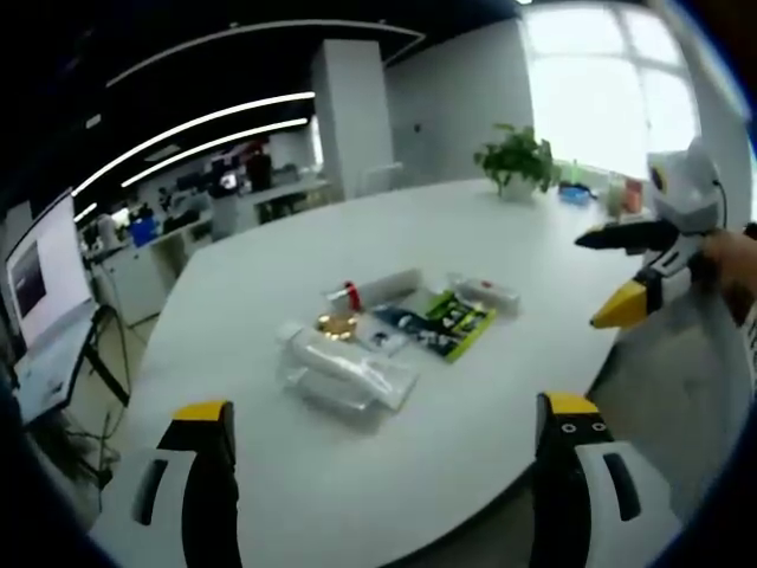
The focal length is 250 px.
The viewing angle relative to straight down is 60 degrees.
